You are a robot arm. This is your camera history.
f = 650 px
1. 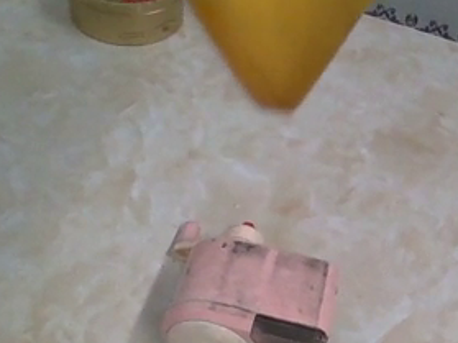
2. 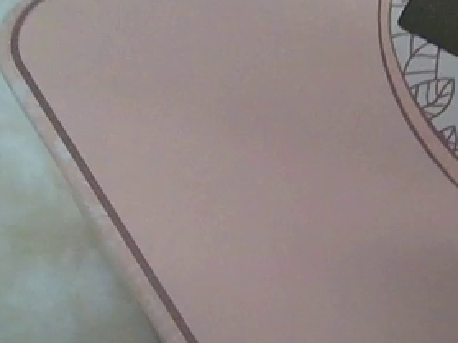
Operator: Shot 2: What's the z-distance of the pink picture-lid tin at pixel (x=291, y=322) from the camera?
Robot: The estimated depth of the pink picture-lid tin at pixel (x=291, y=322) from the camera is 0.106 metres.
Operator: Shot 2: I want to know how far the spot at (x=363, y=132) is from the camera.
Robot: Relative to the camera, the spot at (x=363, y=132) sits at a depth of 0.124 metres.
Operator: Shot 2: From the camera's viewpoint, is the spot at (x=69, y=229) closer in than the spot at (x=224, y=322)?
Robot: No.
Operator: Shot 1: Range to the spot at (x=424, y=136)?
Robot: The camera is separated from the spot at (x=424, y=136) by 0.526 metres.
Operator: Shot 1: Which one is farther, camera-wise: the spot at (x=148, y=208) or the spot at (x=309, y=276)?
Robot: Checking the spot at (x=148, y=208) against the spot at (x=309, y=276), the farther from the camera turns out to be the spot at (x=148, y=208).
